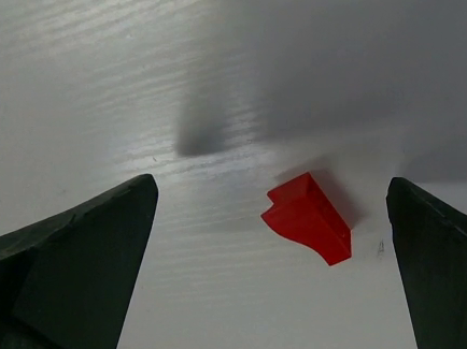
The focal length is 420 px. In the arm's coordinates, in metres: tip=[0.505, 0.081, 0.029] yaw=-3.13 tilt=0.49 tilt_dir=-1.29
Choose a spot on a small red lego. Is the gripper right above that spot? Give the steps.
Small red lego: at (301, 215)
Spot straight below the gripper: (274, 173)
Offset right in the image ~ 0.011 m
Offset up in the image ~ -0.010 m
Image right, in the arm's axes = (cos(yaw), sin(yaw)) = (cos(-3.13), sin(-3.13)) = (-1.000, -0.012)
Image up, in the arm's axes = (-sin(yaw), cos(yaw)) = (0.012, -1.000)
Move = offset right * image right + offset up * image up = 0.011 * (-1.000, -0.012) + (-0.010) * (0.012, -1.000) = (-0.011, 0.010) m
Goal = tip + move = (0.505, 0.081) + (-0.011, 0.010) = (0.494, 0.091) m
Length of the move = sqrt((-0.011)**2 + 0.010**2) = 0.015 m
Lined up (within 0.02 m)? 0.015 < 0.02, so yes
